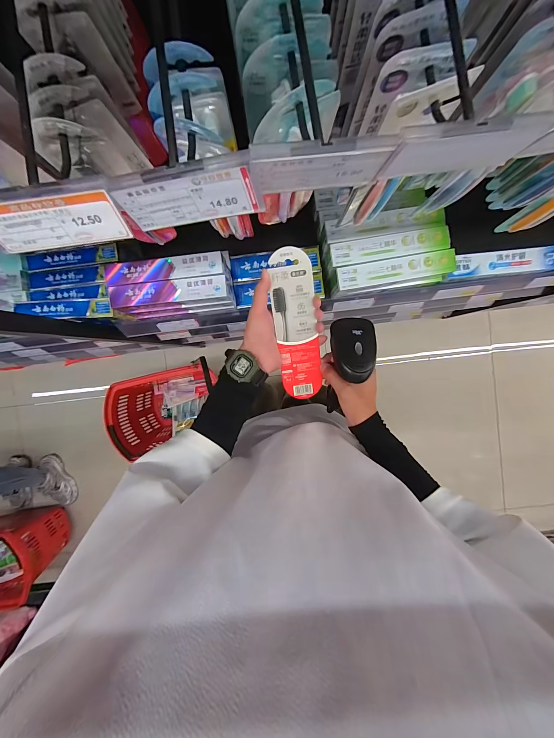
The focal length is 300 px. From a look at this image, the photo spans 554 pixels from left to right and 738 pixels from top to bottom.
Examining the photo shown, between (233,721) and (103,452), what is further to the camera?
(103,452)

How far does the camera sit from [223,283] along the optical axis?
1.750ft

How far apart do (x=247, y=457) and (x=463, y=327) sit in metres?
1.473

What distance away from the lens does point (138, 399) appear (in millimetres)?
1294

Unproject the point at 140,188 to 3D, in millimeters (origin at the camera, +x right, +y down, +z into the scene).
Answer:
(-92, -121, 198)

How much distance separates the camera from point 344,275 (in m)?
0.570

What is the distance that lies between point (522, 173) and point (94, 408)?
76.05 inches

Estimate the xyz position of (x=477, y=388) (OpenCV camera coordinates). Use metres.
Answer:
(1.217, 0.120, 1.803)

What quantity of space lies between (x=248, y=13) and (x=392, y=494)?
462 mm

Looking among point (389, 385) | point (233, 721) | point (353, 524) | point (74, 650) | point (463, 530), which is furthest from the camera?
point (389, 385)

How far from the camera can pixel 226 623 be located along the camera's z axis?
0.191m

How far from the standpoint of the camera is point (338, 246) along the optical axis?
1.855 feet

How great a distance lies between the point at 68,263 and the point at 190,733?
2.309 feet

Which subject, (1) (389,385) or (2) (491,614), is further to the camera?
(1) (389,385)

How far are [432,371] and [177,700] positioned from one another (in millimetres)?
2134

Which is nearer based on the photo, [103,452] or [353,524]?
[353,524]

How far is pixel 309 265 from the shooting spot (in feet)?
1.329

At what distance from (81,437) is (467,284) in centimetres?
186.5

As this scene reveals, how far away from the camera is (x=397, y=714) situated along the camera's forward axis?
0.147 m

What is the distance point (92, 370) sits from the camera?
1.787 m

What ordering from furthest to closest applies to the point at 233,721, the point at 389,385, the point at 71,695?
the point at 389,385 → the point at 71,695 → the point at 233,721

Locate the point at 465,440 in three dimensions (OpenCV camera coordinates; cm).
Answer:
(119.1, 45.5, 187.5)

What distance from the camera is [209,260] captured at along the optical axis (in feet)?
1.743
